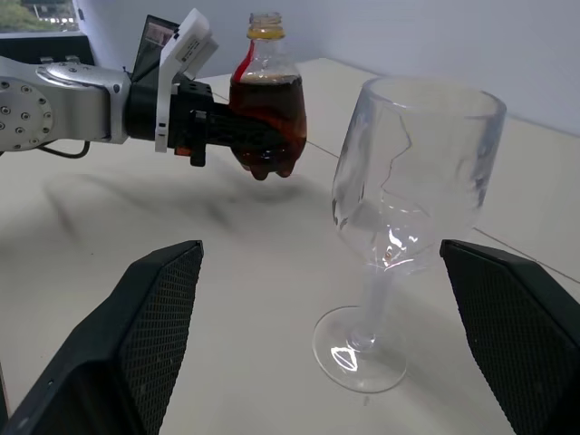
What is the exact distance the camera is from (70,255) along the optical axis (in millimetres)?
322

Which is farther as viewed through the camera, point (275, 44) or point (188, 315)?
point (275, 44)

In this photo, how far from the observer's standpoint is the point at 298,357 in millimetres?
249

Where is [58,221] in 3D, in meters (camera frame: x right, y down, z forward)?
(-0.230, 0.005, 0.355)

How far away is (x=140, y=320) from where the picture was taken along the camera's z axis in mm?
63

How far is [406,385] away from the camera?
0.774 feet

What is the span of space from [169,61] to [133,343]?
0.271m

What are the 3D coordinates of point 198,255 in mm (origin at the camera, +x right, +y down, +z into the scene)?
(-25, 11, 100)

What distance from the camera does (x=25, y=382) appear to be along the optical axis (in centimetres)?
23.3

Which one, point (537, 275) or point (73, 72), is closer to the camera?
point (537, 275)

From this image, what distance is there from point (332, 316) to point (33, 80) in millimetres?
293

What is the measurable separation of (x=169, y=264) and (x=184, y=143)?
0.840ft

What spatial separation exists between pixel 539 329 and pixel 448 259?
0.124 ft

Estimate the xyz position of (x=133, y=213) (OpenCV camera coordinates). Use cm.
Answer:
(-16.0, -0.3, 37.1)

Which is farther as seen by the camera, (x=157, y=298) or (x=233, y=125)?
(x=233, y=125)

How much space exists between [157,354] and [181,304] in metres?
0.018

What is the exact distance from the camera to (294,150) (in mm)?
353

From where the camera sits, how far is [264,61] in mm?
303

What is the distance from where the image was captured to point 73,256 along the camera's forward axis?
12.63 inches

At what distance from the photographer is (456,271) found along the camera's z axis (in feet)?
0.315

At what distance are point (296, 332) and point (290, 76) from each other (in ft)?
0.709
